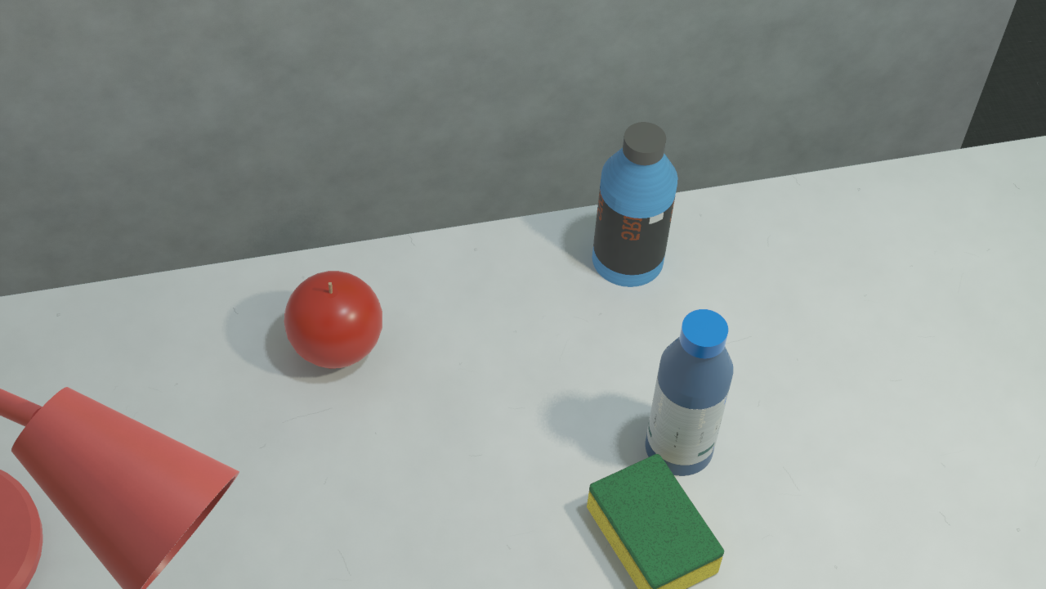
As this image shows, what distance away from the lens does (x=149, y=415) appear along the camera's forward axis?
112.9cm

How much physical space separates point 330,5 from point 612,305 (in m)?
0.48

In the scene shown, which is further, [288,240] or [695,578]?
[288,240]

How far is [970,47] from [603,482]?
917mm

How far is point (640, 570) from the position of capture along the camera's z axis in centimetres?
104.3

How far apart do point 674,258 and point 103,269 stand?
762 mm

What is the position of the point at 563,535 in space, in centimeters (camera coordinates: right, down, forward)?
(2.8, 16.5, 108.3)

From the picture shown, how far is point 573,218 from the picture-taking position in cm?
125.3

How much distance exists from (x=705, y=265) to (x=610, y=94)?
50.3 centimetres

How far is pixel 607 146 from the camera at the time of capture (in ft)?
5.77

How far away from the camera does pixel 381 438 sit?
3.689 ft

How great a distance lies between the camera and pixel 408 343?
117.5cm

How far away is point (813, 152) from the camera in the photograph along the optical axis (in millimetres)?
1852

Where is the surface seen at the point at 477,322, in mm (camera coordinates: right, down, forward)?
(-34, 21, 1189)

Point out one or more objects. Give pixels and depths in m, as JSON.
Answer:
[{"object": "bottle", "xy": [690, 394], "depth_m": 1.034}]

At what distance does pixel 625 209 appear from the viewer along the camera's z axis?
3.755 ft

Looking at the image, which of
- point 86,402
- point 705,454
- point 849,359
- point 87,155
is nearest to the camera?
point 86,402

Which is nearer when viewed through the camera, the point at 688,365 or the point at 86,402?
the point at 86,402
